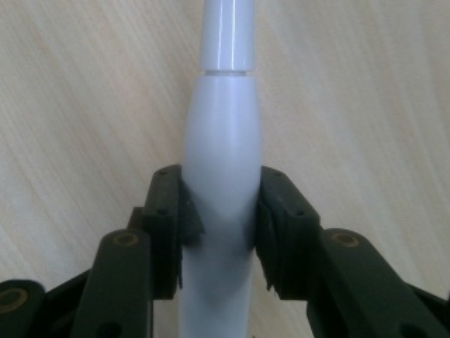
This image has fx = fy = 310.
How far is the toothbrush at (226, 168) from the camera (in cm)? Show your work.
True span ≈ 2.2 cm
Edge pixels: (182, 168), (259, 169)
Apparent span = sqrt((259 - 182)^2 + (169 - 168)^2) = 77 px
Depth = focal length * true span / apparent span = 310 * 2.2 / 77 = 8.9 cm
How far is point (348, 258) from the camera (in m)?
0.063
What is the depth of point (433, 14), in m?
0.129
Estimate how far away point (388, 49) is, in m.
0.131
